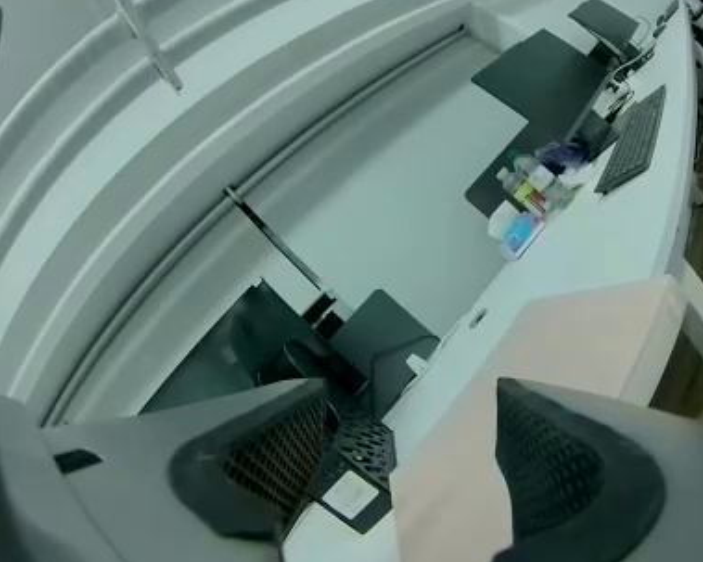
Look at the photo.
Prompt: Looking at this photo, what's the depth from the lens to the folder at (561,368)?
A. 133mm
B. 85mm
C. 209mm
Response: C. 209mm

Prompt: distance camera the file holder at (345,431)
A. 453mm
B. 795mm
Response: A. 453mm

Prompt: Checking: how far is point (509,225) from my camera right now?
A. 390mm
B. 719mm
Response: B. 719mm

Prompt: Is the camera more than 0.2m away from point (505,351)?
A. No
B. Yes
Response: B. Yes

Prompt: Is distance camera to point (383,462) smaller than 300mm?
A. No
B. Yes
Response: A. No

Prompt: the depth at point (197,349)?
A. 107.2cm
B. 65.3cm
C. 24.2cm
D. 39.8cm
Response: B. 65.3cm

